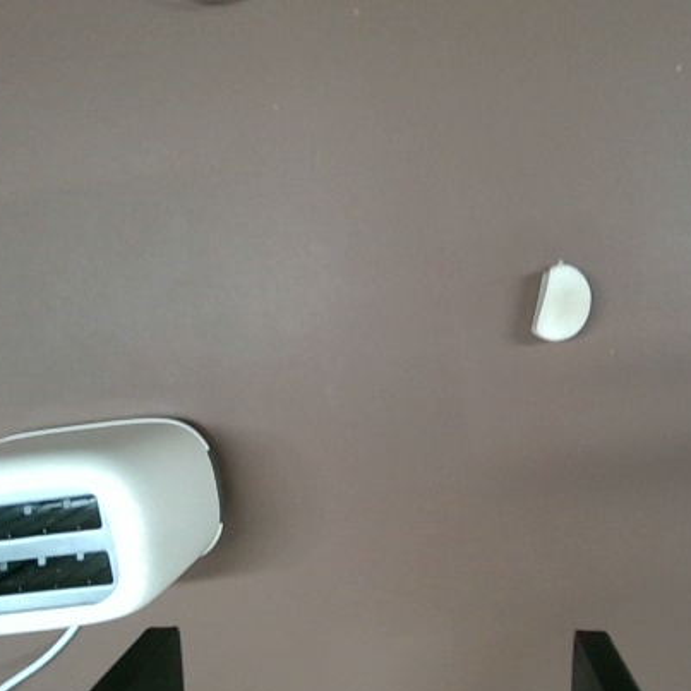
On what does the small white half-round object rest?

On a plain brownish surface

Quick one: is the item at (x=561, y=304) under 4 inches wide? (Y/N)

Y

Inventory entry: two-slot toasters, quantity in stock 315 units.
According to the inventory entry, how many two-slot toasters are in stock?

The inventory entry lists 315 units in stock.

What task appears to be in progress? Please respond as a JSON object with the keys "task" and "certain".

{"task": "possibly approaching an object to pick it up", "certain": false}

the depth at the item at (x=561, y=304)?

22 inches

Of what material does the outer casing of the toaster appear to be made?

Apparently white plastic

